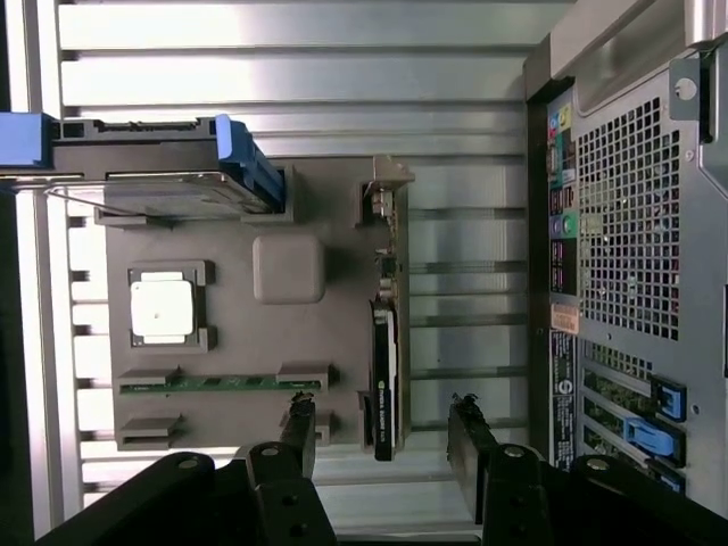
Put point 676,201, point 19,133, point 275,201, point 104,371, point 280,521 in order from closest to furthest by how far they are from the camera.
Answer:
point 280,521
point 19,133
point 676,201
point 275,201
point 104,371

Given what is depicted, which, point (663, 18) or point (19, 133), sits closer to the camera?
point (19, 133)

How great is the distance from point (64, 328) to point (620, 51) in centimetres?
40.6

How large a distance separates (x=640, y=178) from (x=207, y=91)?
0.285 metres

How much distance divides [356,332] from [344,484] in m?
0.117

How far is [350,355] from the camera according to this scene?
329mm

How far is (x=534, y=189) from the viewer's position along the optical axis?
1.029 ft

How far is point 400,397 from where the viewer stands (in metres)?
0.258

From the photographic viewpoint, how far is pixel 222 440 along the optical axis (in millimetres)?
326

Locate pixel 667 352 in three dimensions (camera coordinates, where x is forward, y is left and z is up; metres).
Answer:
(0.201, -0.138, -0.033)

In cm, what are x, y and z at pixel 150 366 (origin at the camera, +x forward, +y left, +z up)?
(32.1, 15.3, -6.4)

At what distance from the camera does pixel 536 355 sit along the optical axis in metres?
0.321

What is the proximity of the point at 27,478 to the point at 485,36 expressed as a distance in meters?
0.478

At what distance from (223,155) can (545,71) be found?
0.732ft

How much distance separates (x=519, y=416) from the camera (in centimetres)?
33.6

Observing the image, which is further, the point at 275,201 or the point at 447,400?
the point at 447,400

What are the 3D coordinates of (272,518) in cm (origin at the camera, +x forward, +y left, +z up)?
(7.7, 1.6, -4.2)

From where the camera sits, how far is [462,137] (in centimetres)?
32.9

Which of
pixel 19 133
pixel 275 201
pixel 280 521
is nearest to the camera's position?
pixel 280 521

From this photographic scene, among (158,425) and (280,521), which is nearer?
(280,521)

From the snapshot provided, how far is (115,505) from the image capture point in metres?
0.081

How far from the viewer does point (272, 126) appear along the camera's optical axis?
326mm

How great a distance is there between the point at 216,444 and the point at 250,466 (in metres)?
0.257
